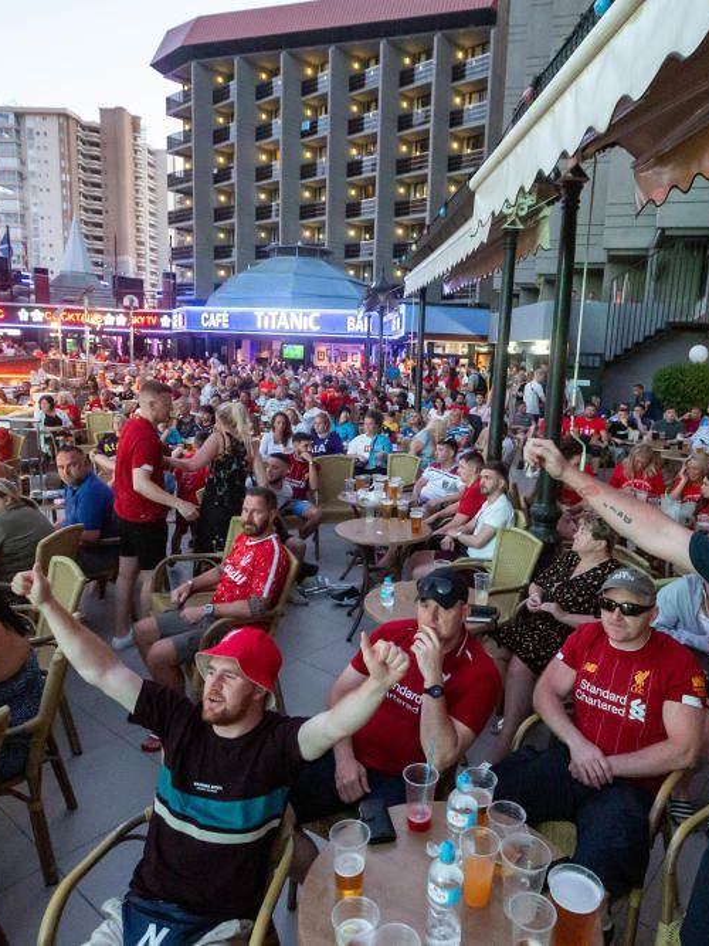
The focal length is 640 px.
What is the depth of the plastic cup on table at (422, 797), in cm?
196.4
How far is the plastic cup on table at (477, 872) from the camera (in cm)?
167.4
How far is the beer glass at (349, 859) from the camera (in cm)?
172.0
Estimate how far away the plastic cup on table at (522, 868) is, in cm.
171.6
